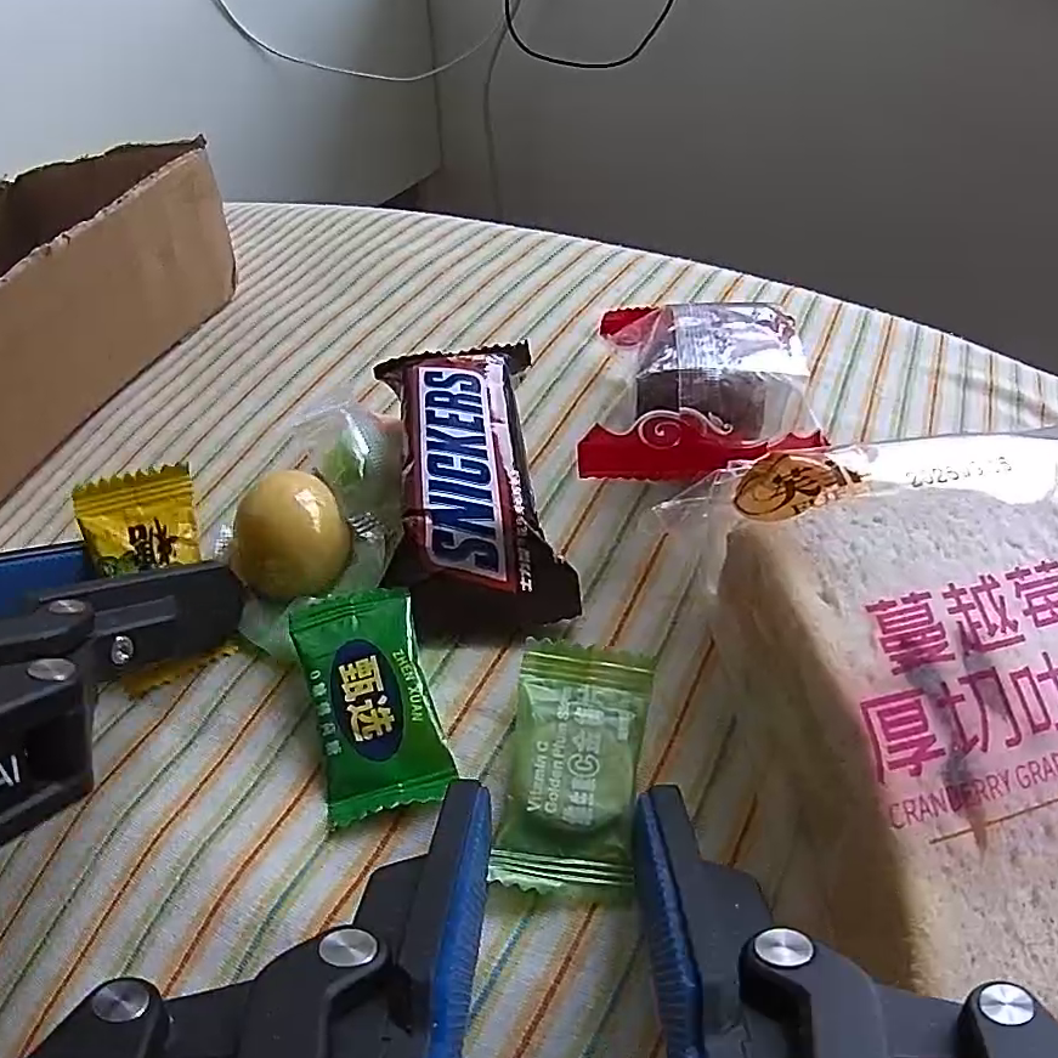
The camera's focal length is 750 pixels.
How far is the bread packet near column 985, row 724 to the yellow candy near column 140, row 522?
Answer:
15.4 centimeters
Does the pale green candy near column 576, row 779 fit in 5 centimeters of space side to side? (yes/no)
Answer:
yes
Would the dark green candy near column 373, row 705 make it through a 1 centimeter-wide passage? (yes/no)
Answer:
no
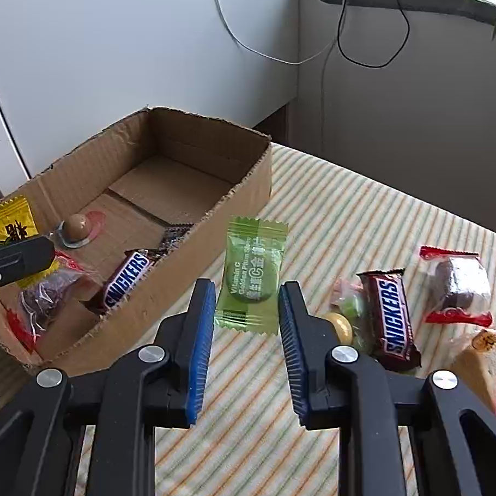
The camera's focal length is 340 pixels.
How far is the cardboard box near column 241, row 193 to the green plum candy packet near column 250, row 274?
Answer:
12.5 centimeters
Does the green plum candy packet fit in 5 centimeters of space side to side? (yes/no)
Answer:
yes
